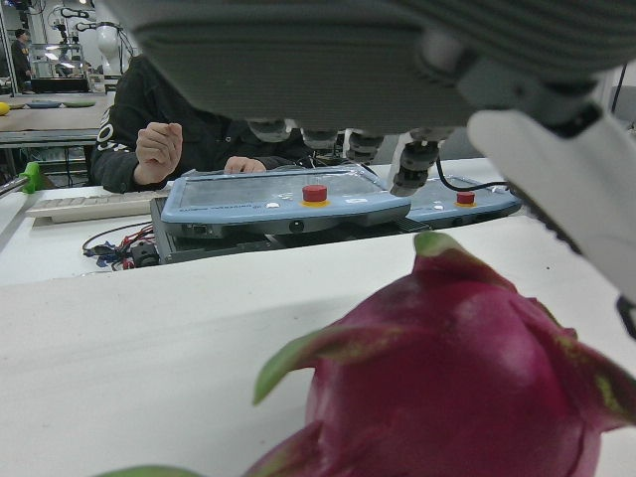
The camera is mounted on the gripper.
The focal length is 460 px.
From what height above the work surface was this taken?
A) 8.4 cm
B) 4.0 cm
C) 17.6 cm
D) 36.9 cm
C
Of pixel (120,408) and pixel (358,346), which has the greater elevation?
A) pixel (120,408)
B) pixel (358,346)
B
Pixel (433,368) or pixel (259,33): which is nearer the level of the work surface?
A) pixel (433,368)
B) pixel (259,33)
A
